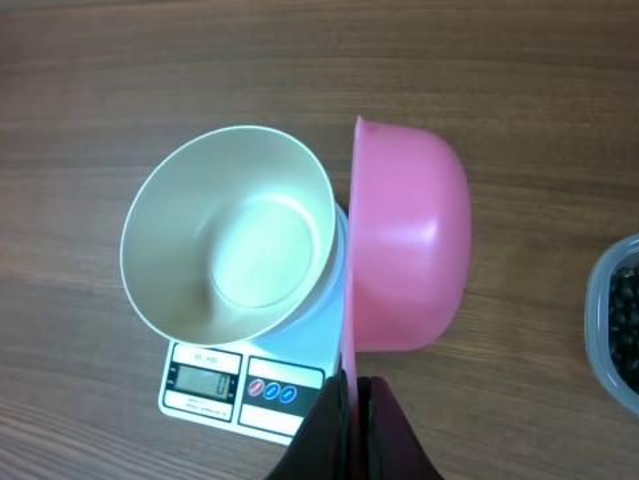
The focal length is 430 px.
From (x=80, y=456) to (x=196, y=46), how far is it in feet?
1.49

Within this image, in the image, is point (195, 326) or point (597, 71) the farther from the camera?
point (597, 71)

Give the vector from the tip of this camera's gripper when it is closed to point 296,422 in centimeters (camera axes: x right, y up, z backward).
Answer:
(-2.6, -10.7, -24.5)

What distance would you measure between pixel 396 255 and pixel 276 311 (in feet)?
0.88

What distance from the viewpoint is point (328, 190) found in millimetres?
299

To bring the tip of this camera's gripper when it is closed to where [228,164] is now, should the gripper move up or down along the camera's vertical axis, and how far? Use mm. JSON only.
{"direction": "up", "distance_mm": 96}

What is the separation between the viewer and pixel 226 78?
50.2cm

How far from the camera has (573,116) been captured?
14.39 inches

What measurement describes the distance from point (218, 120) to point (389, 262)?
0.44 metres

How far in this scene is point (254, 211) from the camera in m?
0.39

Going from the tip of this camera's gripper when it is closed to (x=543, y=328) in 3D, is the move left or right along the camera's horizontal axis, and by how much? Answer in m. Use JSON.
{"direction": "right", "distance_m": 0.166}

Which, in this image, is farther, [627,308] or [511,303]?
[511,303]

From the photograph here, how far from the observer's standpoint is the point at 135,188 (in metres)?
0.49

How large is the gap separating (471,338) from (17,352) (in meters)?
0.45

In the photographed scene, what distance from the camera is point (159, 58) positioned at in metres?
0.55

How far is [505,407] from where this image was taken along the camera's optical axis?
0.31 meters

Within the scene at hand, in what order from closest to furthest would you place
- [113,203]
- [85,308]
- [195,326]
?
[195,326], [85,308], [113,203]

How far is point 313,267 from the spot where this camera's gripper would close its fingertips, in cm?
25.5

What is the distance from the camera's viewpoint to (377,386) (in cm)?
8.5

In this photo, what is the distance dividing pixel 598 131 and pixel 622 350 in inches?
7.75

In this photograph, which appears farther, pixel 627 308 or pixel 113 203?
pixel 113 203

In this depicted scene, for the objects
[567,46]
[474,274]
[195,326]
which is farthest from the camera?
[567,46]

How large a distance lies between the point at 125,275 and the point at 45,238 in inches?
9.69

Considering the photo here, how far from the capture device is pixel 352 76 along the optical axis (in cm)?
45.1

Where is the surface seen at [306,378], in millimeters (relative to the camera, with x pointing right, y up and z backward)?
(-9, -109, -344)

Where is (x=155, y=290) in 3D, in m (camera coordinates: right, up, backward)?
(-0.123, -0.038, -0.337)

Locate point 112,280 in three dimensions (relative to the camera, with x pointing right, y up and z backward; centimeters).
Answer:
(-21.0, -4.2, -45.9)
